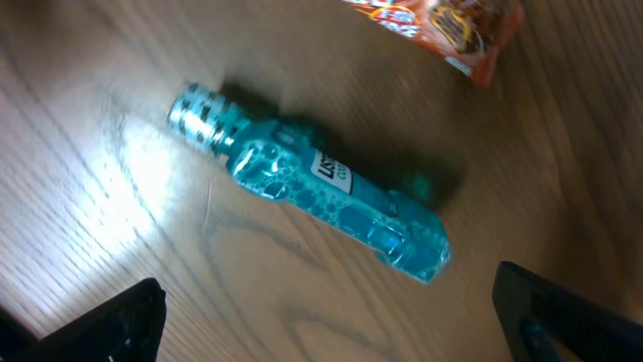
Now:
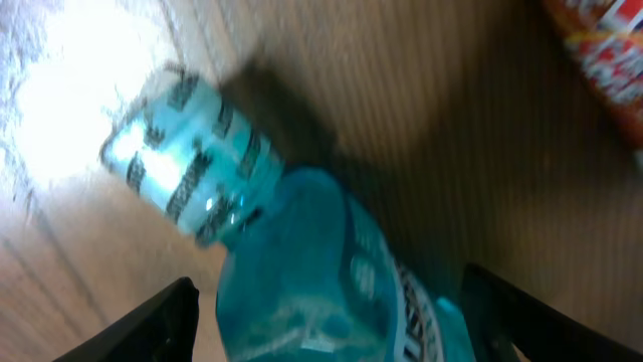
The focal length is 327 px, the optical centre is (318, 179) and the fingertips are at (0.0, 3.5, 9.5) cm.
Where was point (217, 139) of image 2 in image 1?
[209, 101]
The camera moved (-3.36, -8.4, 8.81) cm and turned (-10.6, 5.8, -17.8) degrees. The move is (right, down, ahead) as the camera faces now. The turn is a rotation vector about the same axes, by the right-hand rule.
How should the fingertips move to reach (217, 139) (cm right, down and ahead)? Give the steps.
In image 1: (209, 101)
Lens distortion: small
With the camera's turn undone = (209, 101) rotated by (10.6, -5.8, 17.8) degrees = (204, -10)
Parallax in y = -10 - 139 = -149 px
Pixels from centre = -10 - 179 = -189 px
Depth = (focal length · move down - pixels from centre · move ahead) / parallax = (327 · (-8.4) - (-189) · 8.81) / (-149) = (-2746.8 - (-1665.09)) / (-149) = -1081.71 / (-149) = 7.3 cm
Right of the camera = (x - centre x) · depth / focal length = (217 - 318) · 7.3 / 327 = -2.3 cm
Down from the camera = (y - centre y) · depth / focal length = (139 - 179) · 7.3 / 327 = -0.9 cm
Offset = (right, down, depth) - fingertips = (-2.3, -0.9, 7.3) - (0.0, 3.5, 9.5) = (-2.3, -4.4, -2.2) cm
Is that point where the fingertips would close? no
